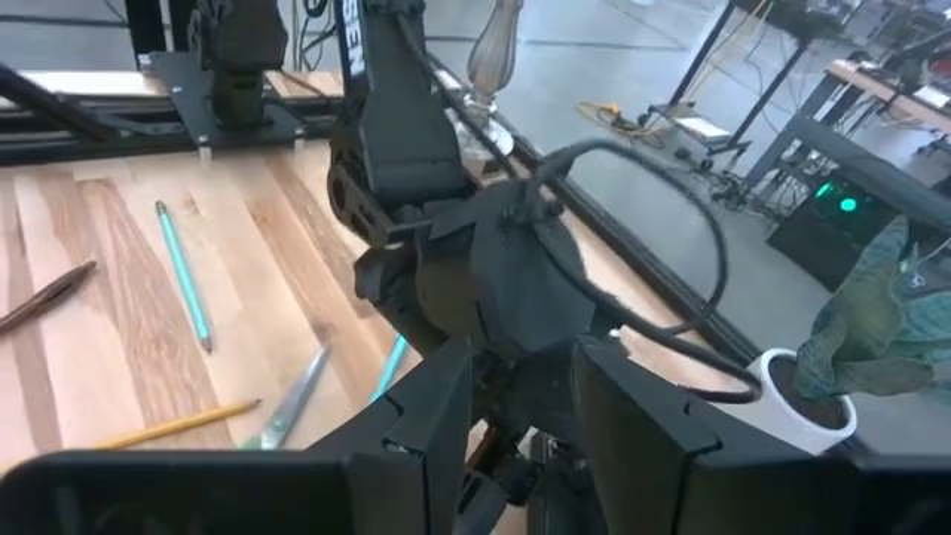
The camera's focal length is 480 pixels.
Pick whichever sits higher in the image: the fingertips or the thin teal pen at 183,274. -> In the image, the thin teal pen at 183,274 appears higher than the fingertips.
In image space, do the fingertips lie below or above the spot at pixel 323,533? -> The fingertips appear above the spot at pixel 323,533 in the camera image.
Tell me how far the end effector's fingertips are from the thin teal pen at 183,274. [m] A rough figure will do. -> About 0.41 m straight-line.
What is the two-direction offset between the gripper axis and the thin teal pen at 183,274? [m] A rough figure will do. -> Go 0.27 m to the left and 0.09 m down.
